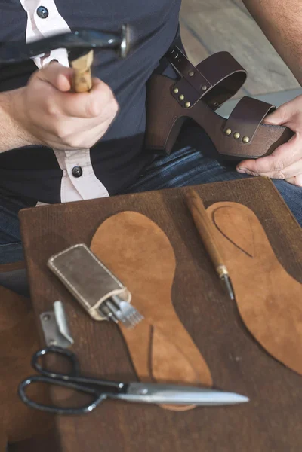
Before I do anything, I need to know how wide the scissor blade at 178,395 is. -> 1.9 centimetres
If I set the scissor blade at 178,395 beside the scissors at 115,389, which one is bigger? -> The scissors
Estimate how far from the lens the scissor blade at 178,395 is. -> 79.2 centimetres
